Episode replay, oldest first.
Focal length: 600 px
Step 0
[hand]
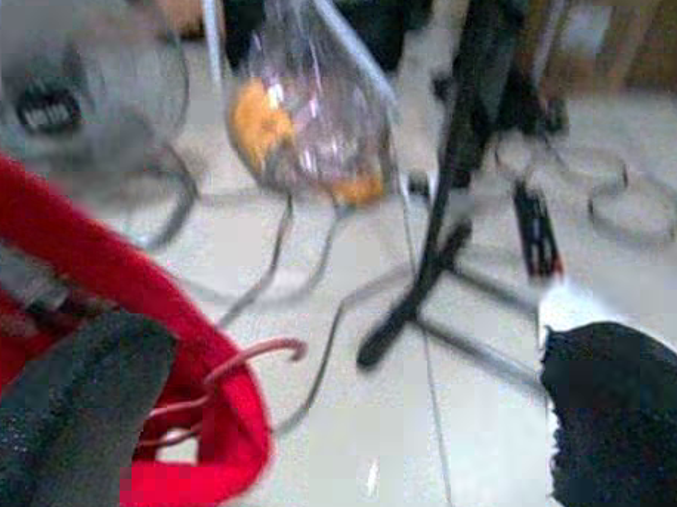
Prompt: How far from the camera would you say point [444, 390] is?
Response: 95.0 centimetres

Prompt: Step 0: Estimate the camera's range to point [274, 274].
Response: 111.7 centimetres

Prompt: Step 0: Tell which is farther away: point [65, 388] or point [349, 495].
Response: point [349, 495]

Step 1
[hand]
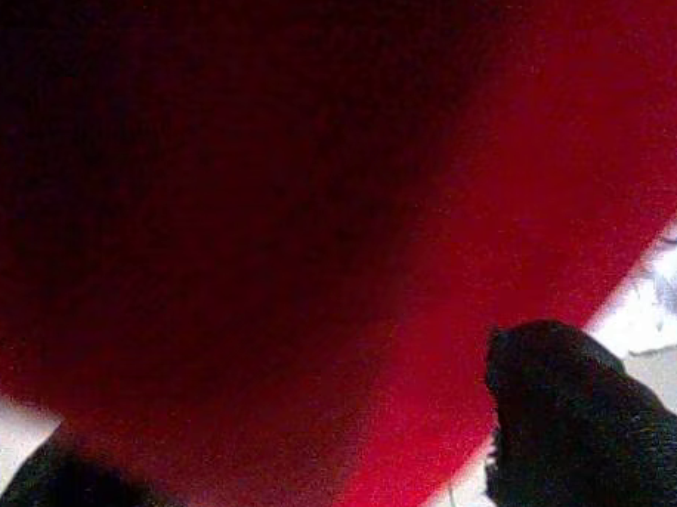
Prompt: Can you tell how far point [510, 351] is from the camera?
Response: 8.9 centimetres

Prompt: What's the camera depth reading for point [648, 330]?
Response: 85.8 centimetres

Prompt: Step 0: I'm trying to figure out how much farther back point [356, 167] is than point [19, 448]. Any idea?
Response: 108.5 centimetres

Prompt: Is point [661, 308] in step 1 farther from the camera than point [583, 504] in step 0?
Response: yep

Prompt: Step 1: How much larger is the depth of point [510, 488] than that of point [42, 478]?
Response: 2.6 centimetres

